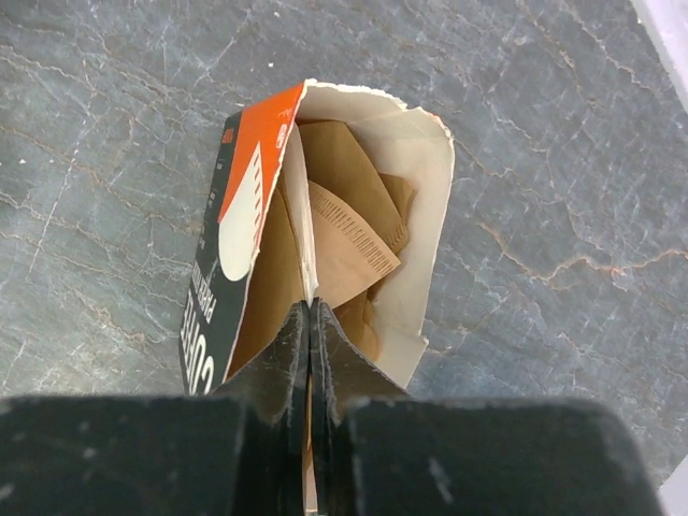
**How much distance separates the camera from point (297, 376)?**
8.7 cm.

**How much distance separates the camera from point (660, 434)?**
44.4 cm.

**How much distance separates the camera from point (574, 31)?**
31.6 cm.

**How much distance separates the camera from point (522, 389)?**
36.8 cm.

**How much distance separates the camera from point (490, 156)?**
31.3 cm.

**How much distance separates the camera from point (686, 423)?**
45.5 cm.

